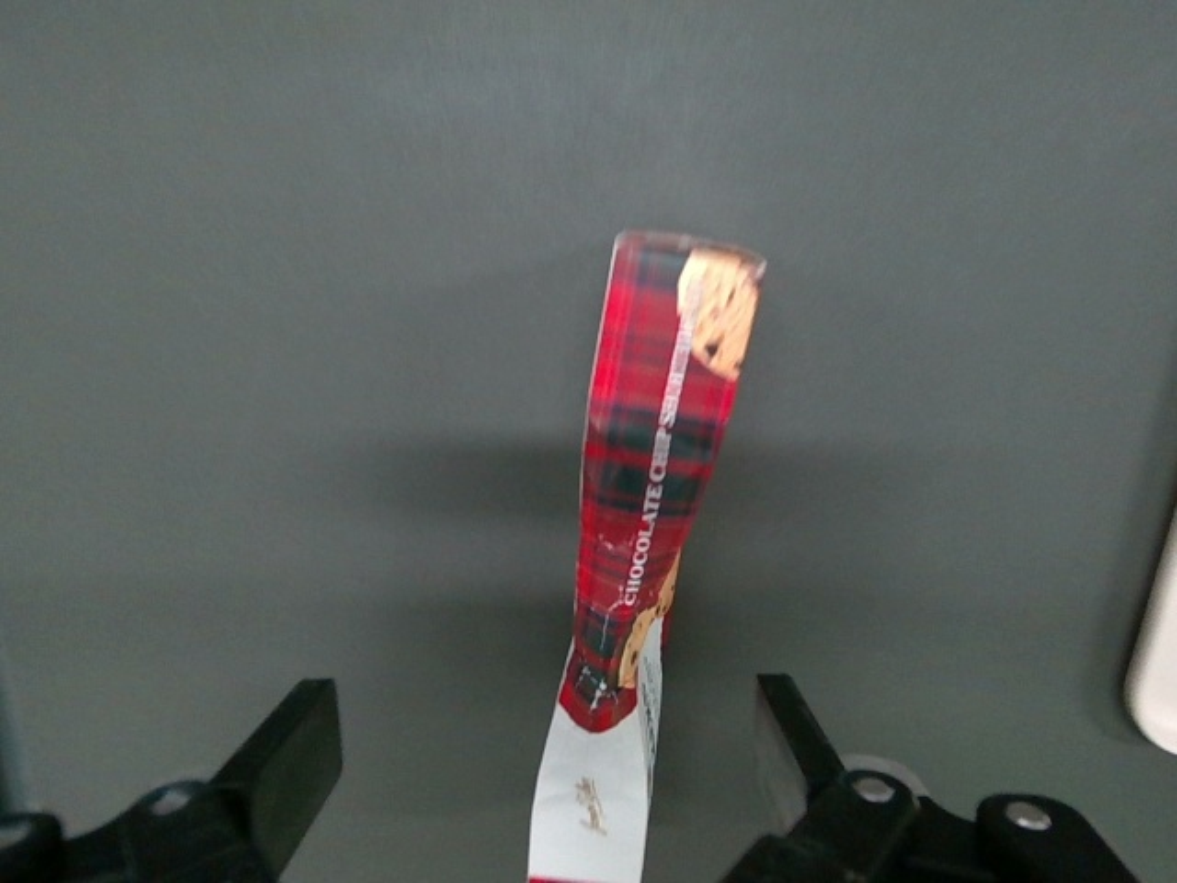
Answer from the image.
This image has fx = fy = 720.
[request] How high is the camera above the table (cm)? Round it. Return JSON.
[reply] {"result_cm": 29}
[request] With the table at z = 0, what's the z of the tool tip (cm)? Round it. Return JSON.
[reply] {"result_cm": 15}
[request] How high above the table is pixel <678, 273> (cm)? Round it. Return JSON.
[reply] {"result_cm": 9}
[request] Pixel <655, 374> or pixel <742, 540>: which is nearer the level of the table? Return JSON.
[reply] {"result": "pixel <742, 540>"}
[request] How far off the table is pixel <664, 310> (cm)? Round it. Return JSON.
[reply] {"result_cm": 9}
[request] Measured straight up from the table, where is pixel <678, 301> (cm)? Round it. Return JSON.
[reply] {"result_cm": 9}
